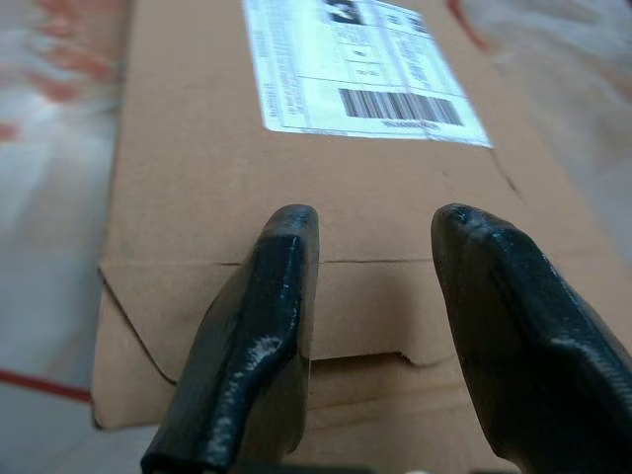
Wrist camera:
**Give me the depth of the spot at (582, 246).**
Around 150 millimetres.

**Estimate, in the real 3D scene, the distance from the spot at (283, 24) to the spot at (419, 453).**
It's about 172 millimetres.

**What's the depth of the spot at (94, 148) in this frame?**
126 millimetres.

**How far away does the spot at (283, 24) sit from the point where this was shot?**
Depth: 178 millimetres.

**Which sits closer to the camera, the spot at (372, 394) or the spot at (34, 106), in this frame?**
The spot at (372, 394) sits closer.

**is the spot at (397, 368) further away than 200 millimetres from cam**
no

**Tell me the distance between the spot at (582, 246) and the spot at (397, 368).**
Roughly 98 millimetres in a straight line.

